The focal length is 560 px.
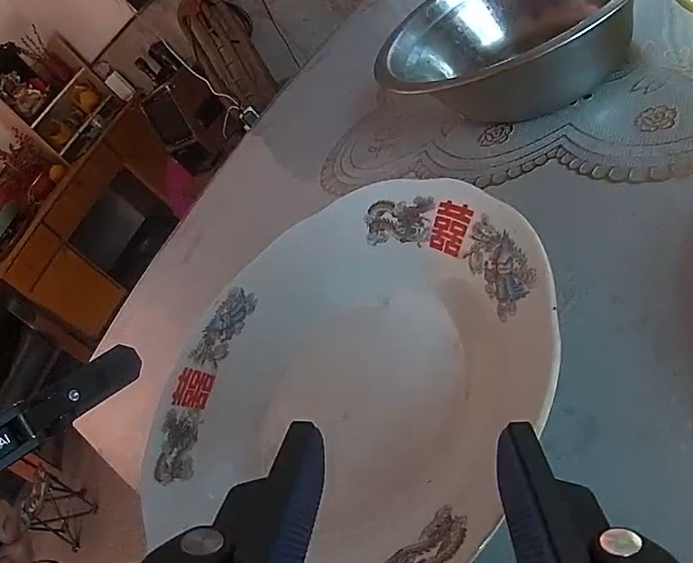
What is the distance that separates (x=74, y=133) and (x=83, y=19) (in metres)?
0.666

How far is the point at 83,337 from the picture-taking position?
2.599 meters

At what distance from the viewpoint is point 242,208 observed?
457mm

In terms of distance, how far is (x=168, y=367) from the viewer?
371 mm

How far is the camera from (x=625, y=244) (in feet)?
0.632

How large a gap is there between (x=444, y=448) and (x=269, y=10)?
1.866 metres

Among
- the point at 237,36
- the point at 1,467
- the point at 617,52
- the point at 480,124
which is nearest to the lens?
the point at 1,467

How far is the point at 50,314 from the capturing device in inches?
97.59

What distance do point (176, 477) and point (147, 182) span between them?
276.8 cm

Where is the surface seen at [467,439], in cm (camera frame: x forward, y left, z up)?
(17.0, -3.8, -5.1)

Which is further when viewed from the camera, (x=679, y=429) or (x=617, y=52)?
(x=617, y=52)

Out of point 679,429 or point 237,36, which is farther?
point 237,36

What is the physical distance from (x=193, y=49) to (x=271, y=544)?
7.474 feet

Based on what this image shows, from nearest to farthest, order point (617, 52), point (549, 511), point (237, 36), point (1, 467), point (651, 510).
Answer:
point (549, 511), point (651, 510), point (1, 467), point (617, 52), point (237, 36)

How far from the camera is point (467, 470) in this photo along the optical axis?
0.159 m

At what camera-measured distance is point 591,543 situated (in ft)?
0.235

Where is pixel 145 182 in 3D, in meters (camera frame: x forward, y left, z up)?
(2.759, 1.062, 0.514)

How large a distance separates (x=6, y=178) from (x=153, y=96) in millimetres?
1002

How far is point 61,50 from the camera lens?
2670 mm

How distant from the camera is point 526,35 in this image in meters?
0.329

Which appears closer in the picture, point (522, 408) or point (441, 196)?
point (522, 408)

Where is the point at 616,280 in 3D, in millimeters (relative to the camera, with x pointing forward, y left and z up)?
(187, -99, 1)

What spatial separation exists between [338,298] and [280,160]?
24.2 cm
